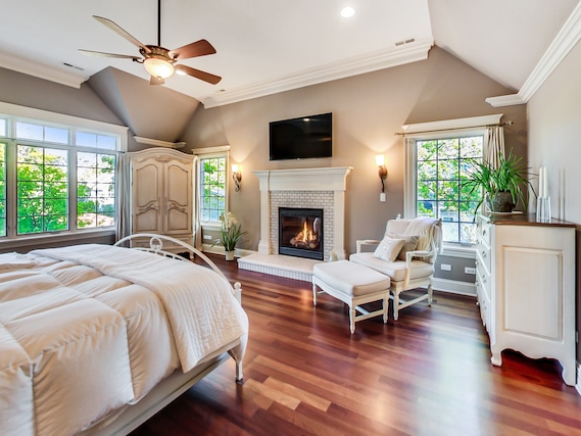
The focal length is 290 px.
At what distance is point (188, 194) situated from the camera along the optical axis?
6096 millimetres

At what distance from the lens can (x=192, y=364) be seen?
150 centimetres

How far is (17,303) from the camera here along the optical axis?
1349 millimetres

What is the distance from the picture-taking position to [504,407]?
1.82 m

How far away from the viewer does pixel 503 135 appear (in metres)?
3.55

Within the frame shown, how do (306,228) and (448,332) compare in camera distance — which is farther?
(306,228)

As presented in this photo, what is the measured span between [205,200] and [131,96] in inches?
96.4

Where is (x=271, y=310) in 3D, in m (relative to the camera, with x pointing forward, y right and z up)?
(3.27, -0.23, -1.07)

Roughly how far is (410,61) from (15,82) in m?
5.67

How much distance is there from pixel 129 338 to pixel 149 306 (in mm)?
167

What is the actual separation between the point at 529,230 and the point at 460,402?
133cm

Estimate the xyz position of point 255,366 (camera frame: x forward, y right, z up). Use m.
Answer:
(2.22, -0.27, -1.16)

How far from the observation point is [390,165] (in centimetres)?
423

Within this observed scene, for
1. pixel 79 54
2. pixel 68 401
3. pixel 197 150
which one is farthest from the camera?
pixel 197 150

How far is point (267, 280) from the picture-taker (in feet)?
14.5

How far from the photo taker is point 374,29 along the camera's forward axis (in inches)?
134

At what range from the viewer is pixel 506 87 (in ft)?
11.6

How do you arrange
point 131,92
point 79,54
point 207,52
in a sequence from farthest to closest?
1. point 131,92
2. point 79,54
3. point 207,52

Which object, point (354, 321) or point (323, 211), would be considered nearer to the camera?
point (354, 321)

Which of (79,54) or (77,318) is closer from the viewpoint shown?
(77,318)

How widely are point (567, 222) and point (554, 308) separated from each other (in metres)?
0.65

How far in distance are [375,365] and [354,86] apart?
3873 millimetres

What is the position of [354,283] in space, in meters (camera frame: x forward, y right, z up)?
(2.82, 0.63, -0.64)
